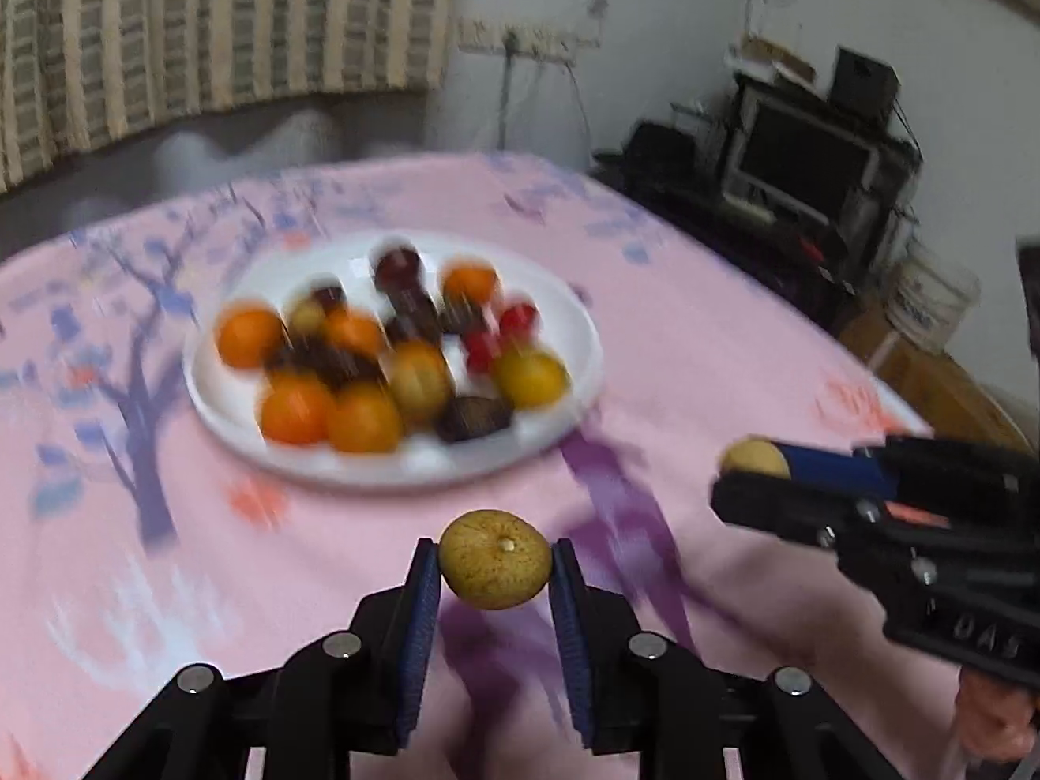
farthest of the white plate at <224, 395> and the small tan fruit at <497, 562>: the white plate
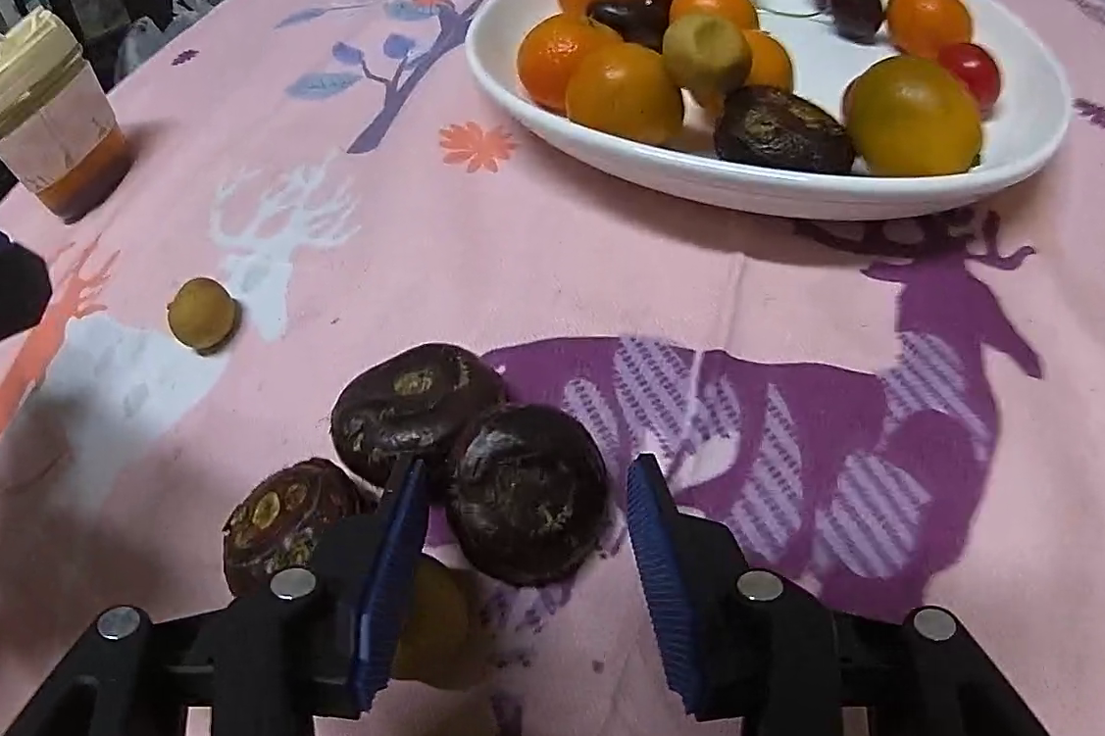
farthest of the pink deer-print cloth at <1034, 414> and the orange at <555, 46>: the orange
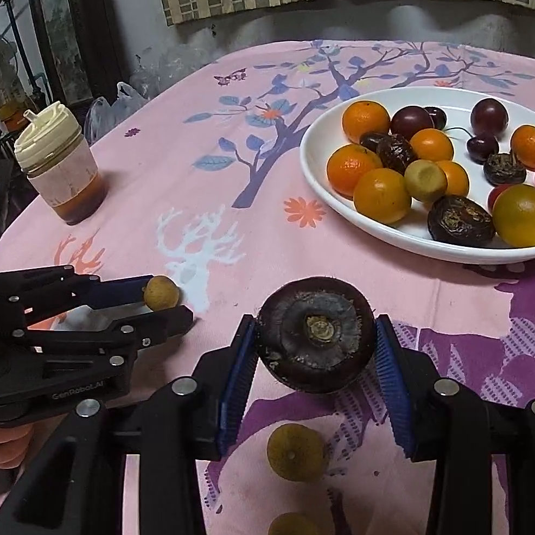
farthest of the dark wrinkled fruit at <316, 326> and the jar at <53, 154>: the jar
